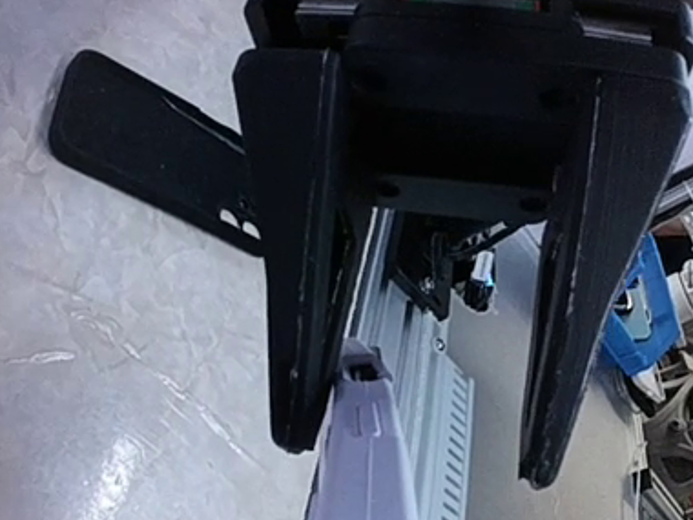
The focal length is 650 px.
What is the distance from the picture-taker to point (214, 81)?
41.5 centimetres

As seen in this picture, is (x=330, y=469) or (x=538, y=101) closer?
(x=330, y=469)

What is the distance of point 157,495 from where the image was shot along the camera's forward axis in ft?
0.818

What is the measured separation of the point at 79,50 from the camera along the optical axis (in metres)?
0.325

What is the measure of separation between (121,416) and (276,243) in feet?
0.559

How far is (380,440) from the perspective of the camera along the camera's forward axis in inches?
3.63

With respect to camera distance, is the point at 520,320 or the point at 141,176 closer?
the point at 141,176

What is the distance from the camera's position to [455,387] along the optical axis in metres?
0.475

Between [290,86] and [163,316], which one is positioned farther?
[163,316]

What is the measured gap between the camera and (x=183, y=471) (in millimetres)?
265

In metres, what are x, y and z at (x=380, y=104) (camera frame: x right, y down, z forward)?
(0.007, -0.034, 0.137)

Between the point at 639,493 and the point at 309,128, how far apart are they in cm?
75.2

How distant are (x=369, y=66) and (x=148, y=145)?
23.0cm

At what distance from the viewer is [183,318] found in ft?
1.003

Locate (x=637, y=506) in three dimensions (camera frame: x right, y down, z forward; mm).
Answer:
(346, 291, 676)

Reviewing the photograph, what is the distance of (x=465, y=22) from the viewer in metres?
0.123

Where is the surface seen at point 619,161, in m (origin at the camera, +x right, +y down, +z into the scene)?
(0.050, -0.018, 0.111)

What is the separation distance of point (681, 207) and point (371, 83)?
707 millimetres

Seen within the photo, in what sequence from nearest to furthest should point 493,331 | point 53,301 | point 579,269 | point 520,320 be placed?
1. point 579,269
2. point 53,301
3. point 493,331
4. point 520,320

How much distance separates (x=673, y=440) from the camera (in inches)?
78.41

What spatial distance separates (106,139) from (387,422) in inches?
10.12

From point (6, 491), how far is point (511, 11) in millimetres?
219

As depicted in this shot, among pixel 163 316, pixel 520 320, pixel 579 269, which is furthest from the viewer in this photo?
pixel 520 320
